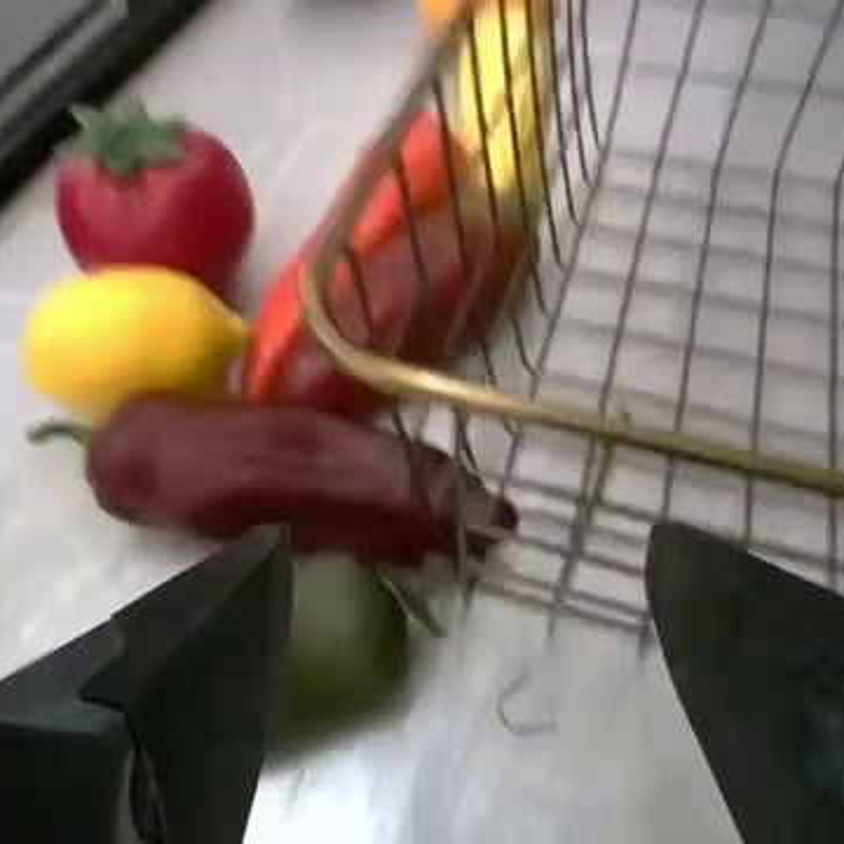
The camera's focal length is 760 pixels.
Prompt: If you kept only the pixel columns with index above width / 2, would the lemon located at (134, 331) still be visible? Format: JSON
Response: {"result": "no"}

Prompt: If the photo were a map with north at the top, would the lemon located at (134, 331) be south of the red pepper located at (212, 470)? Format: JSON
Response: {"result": "no"}

